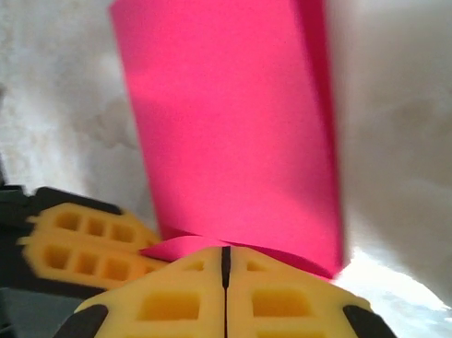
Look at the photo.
jaw tips to the paper seen at (221, 33) forward along the tool axis ... 2.1 in
wrist cam up-down from the tool axis to the paper seen at (221, 33) ... up 1.9 in
